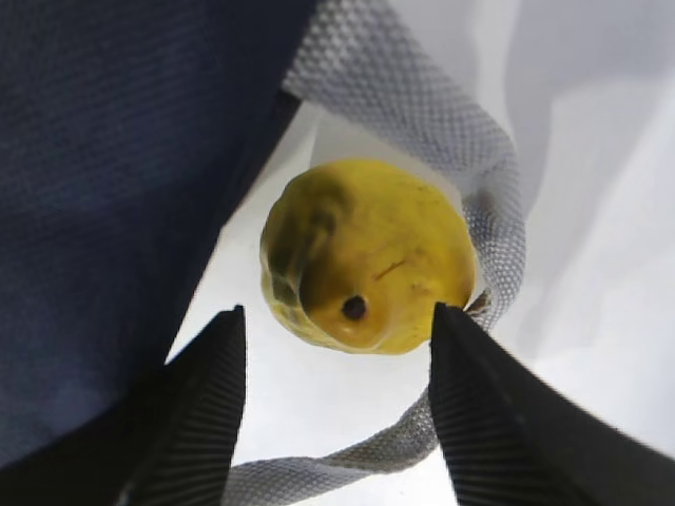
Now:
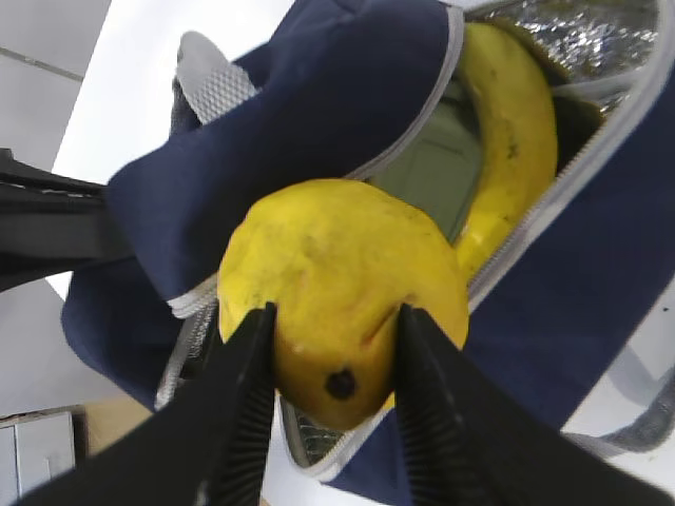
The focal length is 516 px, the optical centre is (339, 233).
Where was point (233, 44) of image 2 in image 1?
out of view
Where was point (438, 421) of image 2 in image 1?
on the gripper
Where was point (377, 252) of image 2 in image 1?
moved
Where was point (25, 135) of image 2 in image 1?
out of view
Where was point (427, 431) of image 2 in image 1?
on the gripper
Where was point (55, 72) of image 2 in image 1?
out of view
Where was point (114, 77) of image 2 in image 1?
out of view
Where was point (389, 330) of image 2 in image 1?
moved
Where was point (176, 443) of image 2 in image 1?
on the gripper
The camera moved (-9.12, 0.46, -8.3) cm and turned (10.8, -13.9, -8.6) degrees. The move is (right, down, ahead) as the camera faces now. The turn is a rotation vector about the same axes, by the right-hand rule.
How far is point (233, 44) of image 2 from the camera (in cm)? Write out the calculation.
Same point in image 1: out of view, so can't triangulate
Depth by eye: about 47.7 cm
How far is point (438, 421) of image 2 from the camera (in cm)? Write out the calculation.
Same point in image 1: it moves with the camera, so can't triangulate
Depth by eye: about 8.0 cm
